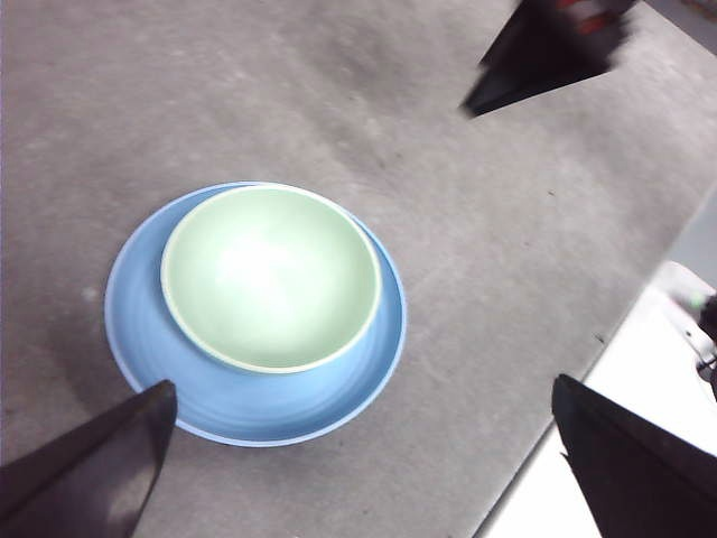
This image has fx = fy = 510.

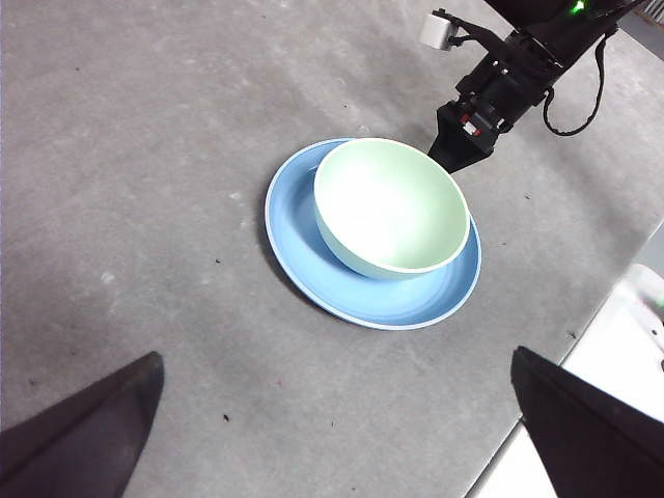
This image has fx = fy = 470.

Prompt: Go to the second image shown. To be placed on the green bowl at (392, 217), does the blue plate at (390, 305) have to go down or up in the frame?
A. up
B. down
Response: A. up

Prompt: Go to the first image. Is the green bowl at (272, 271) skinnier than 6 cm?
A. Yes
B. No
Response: B. No

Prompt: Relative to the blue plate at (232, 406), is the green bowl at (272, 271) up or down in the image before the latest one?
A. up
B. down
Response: A. up

